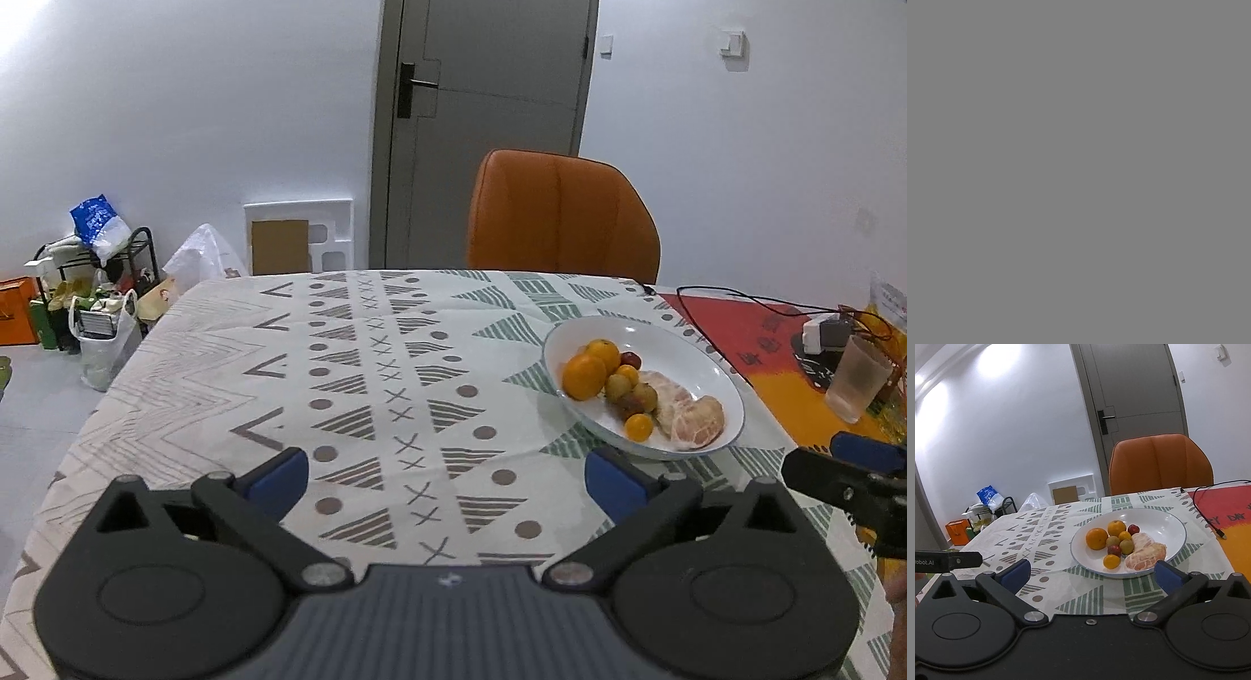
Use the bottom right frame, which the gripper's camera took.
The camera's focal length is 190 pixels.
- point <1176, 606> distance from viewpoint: 5.9cm
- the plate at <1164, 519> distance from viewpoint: 35.4cm
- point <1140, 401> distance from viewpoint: 145.1cm
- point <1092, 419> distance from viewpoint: 159.0cm
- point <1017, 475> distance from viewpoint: 192.6cm
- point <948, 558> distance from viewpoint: 16.2cm
